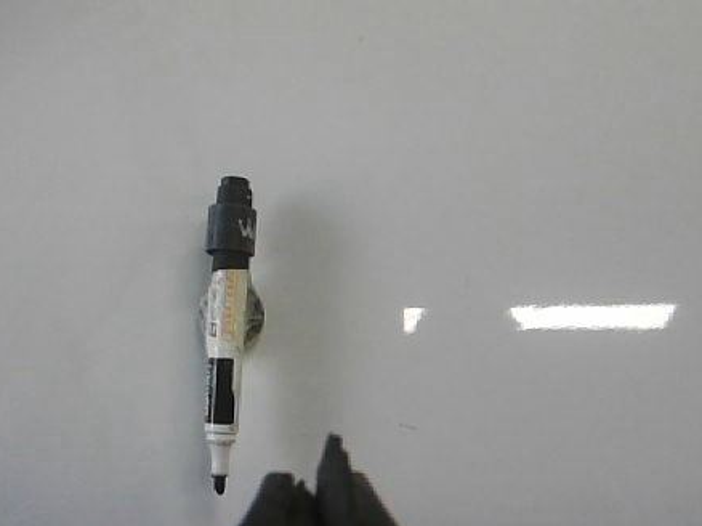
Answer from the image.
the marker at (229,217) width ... 1.7 centimeters
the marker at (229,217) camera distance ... 33.9 centimeters
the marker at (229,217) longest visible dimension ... 12.8 centimeters
